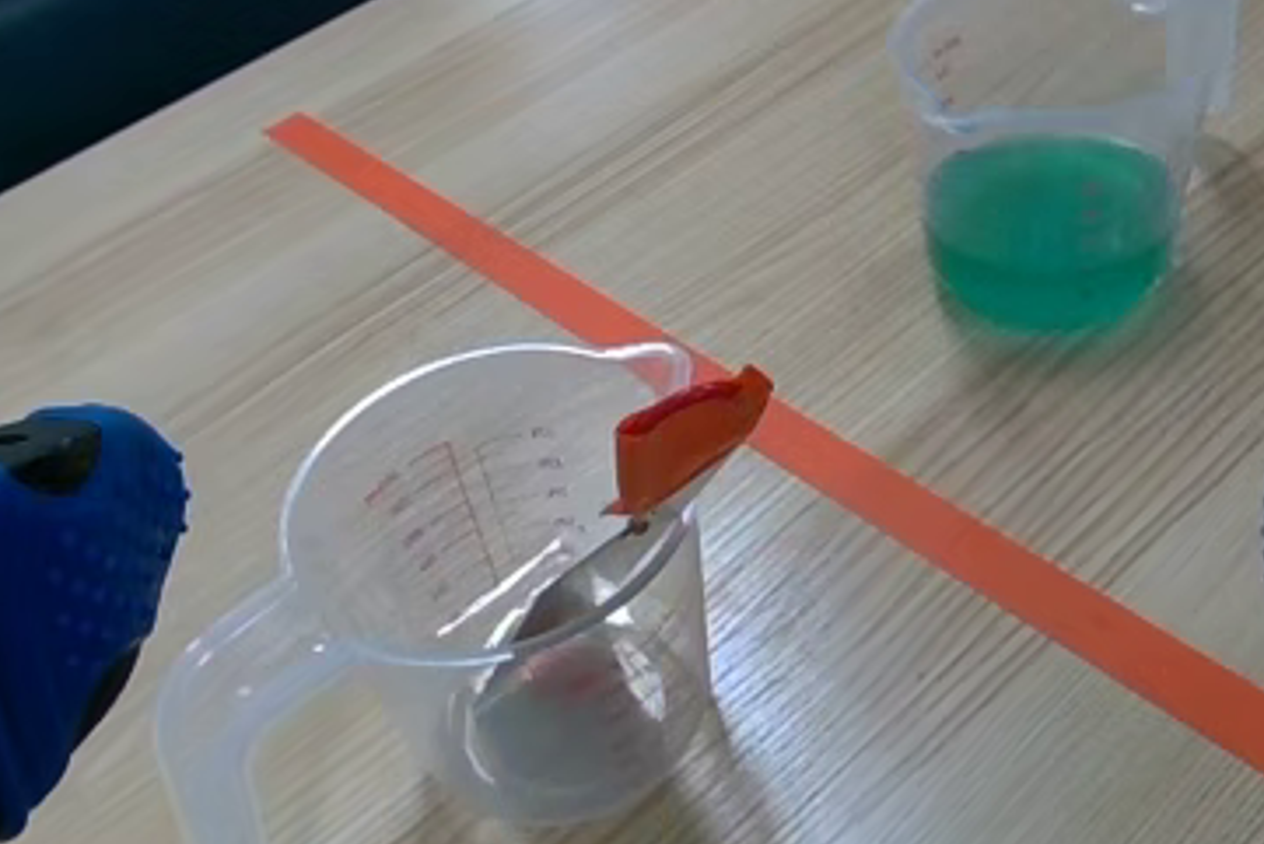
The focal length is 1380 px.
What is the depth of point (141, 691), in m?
0.38
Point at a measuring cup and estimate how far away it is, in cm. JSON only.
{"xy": [1062, 71], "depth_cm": 44.6}
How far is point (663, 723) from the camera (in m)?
0.31
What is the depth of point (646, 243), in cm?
49.8
